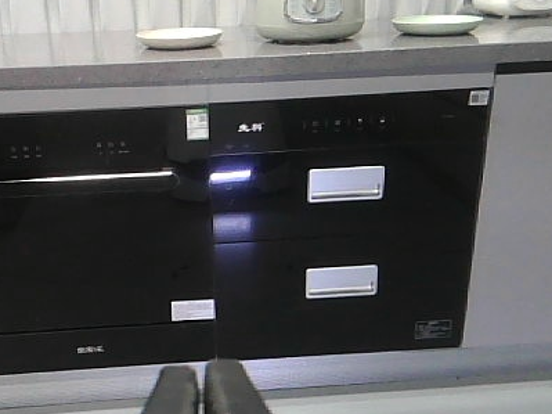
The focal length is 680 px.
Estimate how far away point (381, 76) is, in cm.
138.0
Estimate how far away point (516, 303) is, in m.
1.609
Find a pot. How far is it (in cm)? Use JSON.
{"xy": [298, 9], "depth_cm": 142.1}
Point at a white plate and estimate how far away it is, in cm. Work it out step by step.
Position in the image: (165, 38)
Opposite edges: (139, 38), (217, 38)
Apparent span = 217 - 139 = 78 px
Physical span ~ 17.0 cm
Distance from the camera = focal length * physical span / apparent span = 680 * 17.0 / 78 = 148.2 cm
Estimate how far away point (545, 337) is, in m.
1.653
